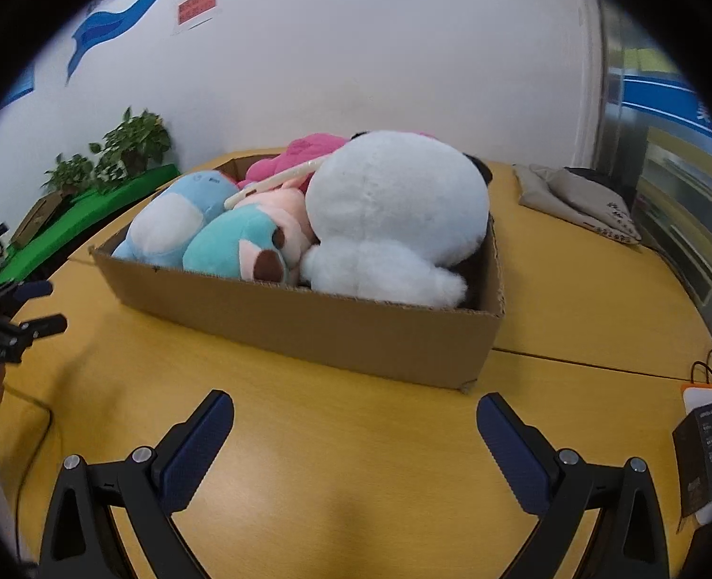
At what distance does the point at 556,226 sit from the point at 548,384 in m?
0.370

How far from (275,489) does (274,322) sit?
0.381ft

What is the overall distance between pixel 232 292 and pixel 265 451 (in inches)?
4.44

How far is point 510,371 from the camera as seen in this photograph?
0.216m

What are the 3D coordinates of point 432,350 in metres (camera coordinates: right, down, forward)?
(0.050, 0.039, 0.181)

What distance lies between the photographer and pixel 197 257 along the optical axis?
0.215 metres

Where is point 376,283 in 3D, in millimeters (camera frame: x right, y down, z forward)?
(14, -4, 197)

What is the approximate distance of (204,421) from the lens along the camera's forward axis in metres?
0.081

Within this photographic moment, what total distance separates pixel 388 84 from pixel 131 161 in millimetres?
1140

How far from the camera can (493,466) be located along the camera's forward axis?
154mm

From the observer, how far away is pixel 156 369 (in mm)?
211

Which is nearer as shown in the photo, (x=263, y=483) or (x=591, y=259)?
(x=263, y=483)

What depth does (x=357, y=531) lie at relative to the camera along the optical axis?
0.129 metres

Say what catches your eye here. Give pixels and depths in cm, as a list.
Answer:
- wooden table (352, 476): 15.6 cm
- grey pouch (579, 201): 45.6 cm
- cardboard box (352, 331): 18.7 cm

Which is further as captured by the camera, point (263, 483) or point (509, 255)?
point (509, 255)

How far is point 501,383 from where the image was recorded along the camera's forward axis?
208 mm

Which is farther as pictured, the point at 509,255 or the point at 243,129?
the point at 243,129

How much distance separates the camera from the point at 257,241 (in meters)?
0.210
